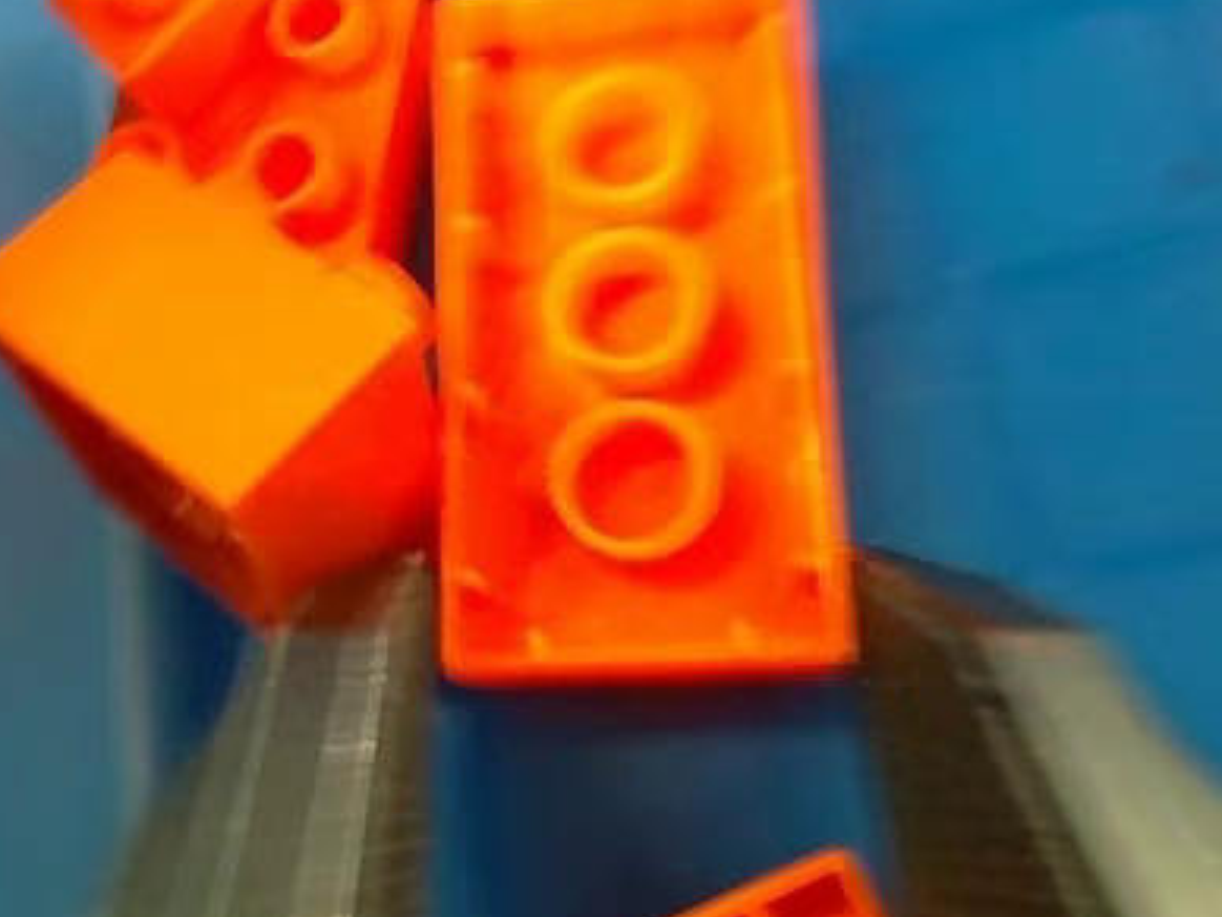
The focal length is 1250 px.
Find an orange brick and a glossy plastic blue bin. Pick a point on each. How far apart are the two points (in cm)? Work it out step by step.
Orange brick: pixel (644, 486), depth ≈ 10.2 cm
Glossy plastic blue bin: pixel (1113, 354), depth ≈ 11.1 cm
Difference across the image ≈ 4.6 cm
Depth difference = 11.1 − 10.2 = 0.9 cm
Distance = √(difference across the image² + depth difference²) = √(4.6² + 0.9²) = 4.7 cm
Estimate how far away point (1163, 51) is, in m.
0.12
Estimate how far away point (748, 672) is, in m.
0.10
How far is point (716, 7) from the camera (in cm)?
11.6
